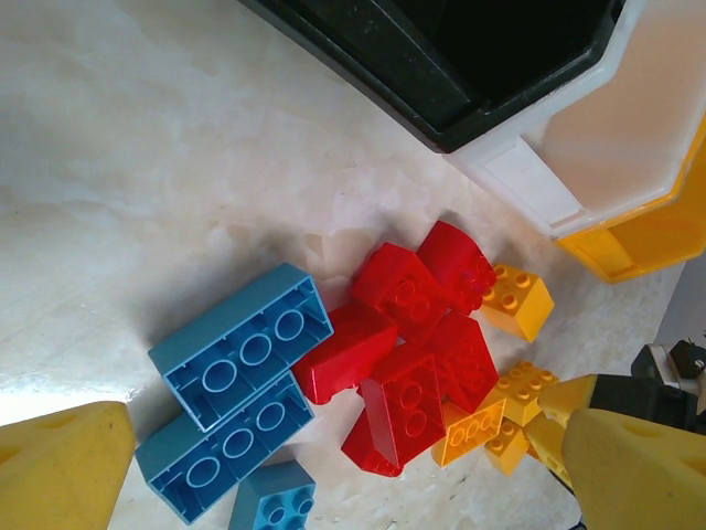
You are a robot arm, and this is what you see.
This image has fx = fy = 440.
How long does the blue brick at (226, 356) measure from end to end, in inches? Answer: 2.5
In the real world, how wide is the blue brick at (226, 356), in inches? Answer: 1.4
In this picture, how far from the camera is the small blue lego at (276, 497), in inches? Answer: 7.8
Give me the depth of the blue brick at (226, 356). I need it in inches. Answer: 6.3
